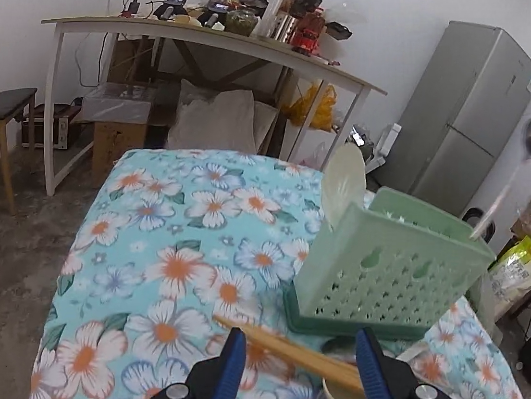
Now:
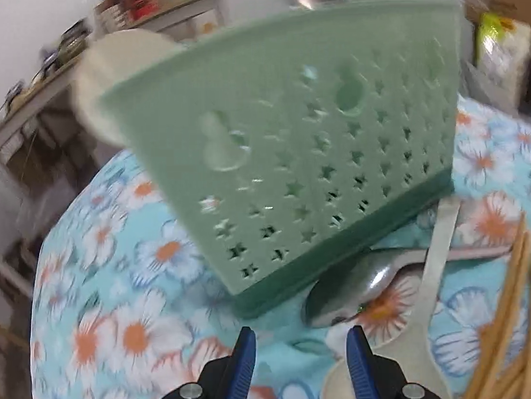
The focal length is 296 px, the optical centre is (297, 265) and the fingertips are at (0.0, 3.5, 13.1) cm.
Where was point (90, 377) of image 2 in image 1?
[174, 289]
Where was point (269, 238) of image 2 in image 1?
[341, 304]
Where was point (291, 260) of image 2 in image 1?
[337, 319]
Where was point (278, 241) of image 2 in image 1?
[342, 307]
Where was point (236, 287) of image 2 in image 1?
[305, 313]
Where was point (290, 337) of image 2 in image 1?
[314, 352]
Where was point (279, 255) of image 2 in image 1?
[335, 313]
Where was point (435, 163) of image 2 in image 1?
[424, 321]
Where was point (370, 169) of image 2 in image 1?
[398, 305]
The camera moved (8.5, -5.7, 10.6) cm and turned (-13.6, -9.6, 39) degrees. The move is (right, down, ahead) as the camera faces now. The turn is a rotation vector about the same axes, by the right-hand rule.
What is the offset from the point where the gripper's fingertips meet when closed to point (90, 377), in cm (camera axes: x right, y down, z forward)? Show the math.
In image 1: (174, 289)
Lens distortion: too large to triangulate
Depth ≈ 14.6 cm
Right of the camera ≈ -13.3 cm
Down from the camera ≈ 7.2 cm
Offset = (right, down, depth) − fingertips = (-13.3, 7.2, 14.6) − (0.0, 3.5, 13.1) = (-13.3, 3.7, 1.5) cm
Between the fingers? no
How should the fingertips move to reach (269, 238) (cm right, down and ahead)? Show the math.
In image 1: (341, 304)
Lens distortion: small
With the camera's turn undone = (341, 304) rotated by (13.6, 9.6, -39) degrees = (382, 183)
Parallax in x = 382 − 269 = 113 px
Pixels from centre = 382 − 297 = 85 px
Depth = (focal length × move right − pixels from centre × move ahead) / parallax = (296 × 8.5 − 85 × 10.6) / 113 = (2516 − 901) / 113 = 1615 / 113 = 14.3 cm
Right of the camera = (x − centre x) × depth / focal length = (269 − 297) × 14.3 / 296 = -1.4 cm
Down from the camera = (y − centre y) × depth / focal length = (238 − 265) × 14.3 / 296 = -1.3 cm
Offset = (right, down, depth) − fingertips = (-1.4, -1.3, 14.3) − (0.0, 3.5, 13.1) = (-1.4, -4.8, 1.2) cm
Between the fingers? no
